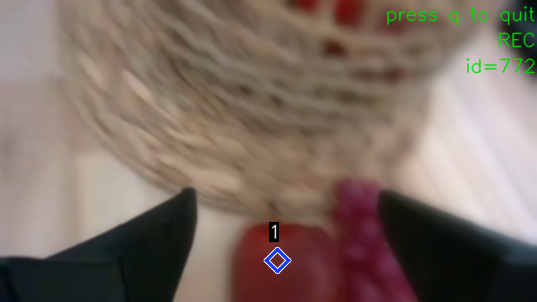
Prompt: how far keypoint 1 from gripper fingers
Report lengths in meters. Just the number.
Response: 0.054

